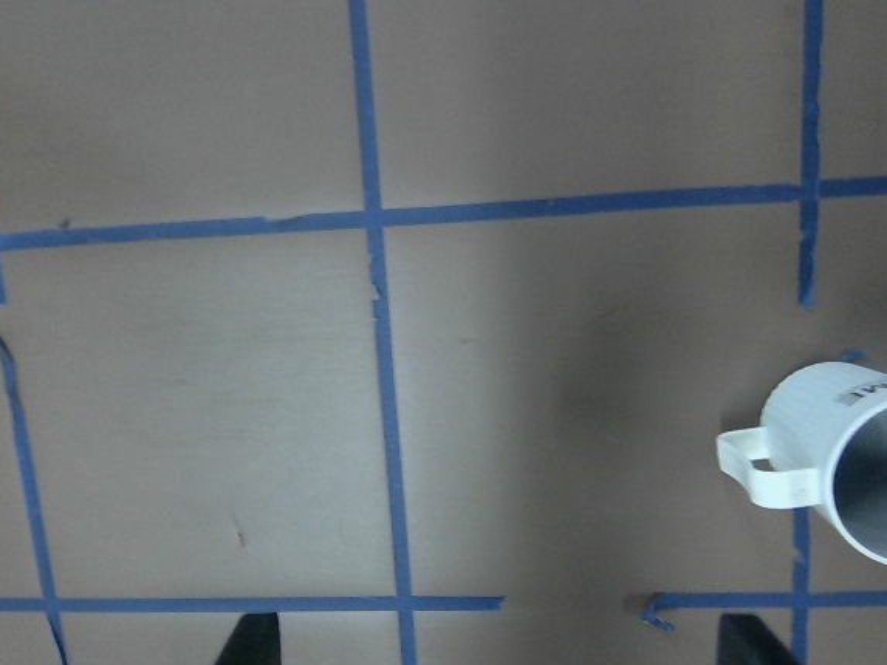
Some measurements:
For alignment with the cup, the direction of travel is right.
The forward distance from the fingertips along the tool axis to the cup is 16.0 cm.
